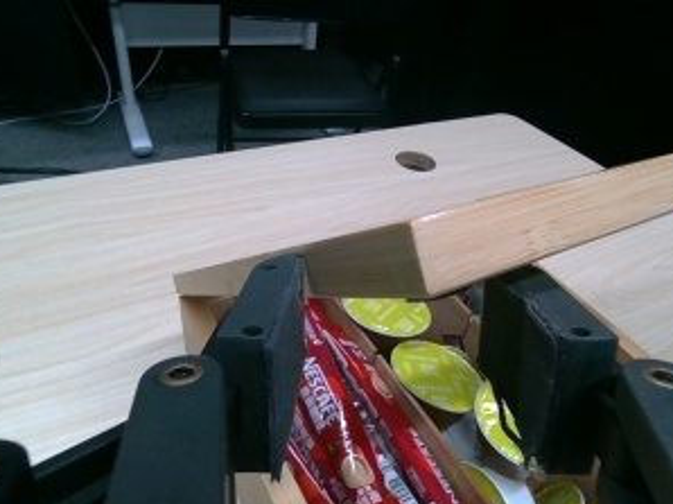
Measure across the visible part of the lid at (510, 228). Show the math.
Real span ~ 1.2 cm
Opposite edges: (503, 196), (519, 264)
Span in pixels = sqrt((519 - 503)**2 + (264 - 196)**2) = 70 px
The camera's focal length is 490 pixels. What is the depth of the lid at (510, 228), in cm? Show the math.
Distance from the camera = focal length * real span / span in pixels = 490 * 1.2 / 70 = 8.4 cm
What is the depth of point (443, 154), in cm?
62.5
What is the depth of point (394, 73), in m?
1.408
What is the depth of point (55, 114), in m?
1.924
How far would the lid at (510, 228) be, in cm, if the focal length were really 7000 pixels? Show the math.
Distance from the camera = focal length * real span / span in pixels = 7000 * 1.2 / 70 = 120.0 cm
